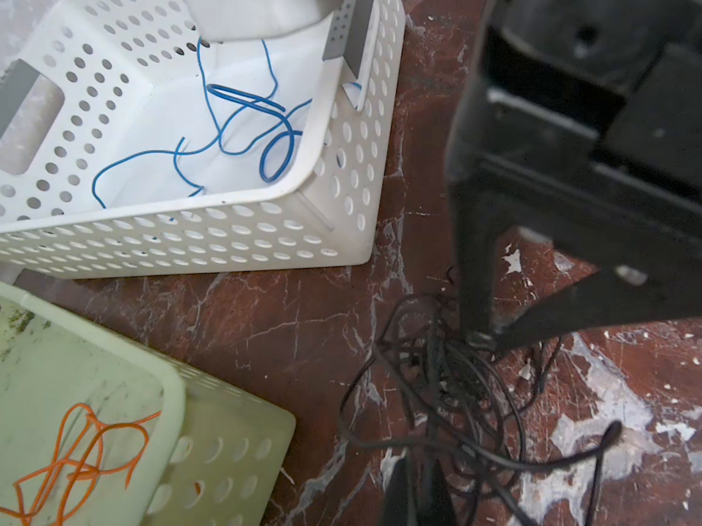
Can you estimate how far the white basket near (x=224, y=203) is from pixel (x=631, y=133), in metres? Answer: I get 0.147 meters.
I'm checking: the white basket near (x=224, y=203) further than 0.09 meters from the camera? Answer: yes
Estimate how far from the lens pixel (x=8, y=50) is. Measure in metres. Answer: It's roughly 0.389 meters from the lens.
